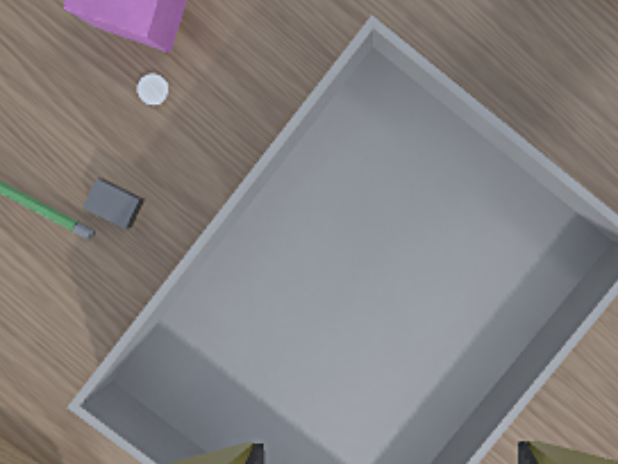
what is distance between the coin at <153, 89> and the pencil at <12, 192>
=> The distance from the coin at <153, 89> to the pencil at <12, 192> is 11.5 cm.
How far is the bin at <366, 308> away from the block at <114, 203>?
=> The Euclidean distance from the bin at <366, 308> to the block at <114, 203> measures 18.0 cm.
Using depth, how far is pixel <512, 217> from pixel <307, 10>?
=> distance from pixel <512, 217> to pixel <307, 10> is roughly 19.4 cm
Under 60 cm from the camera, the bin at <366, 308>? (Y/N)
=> Y.
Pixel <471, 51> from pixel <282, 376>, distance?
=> A string stretched from pixel <471, 51> to pixel <282, 376> would measure 25.4 cm.
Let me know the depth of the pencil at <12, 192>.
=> Judging by eye, the pencil at <12, 192> is 48.4 cm from the camera.
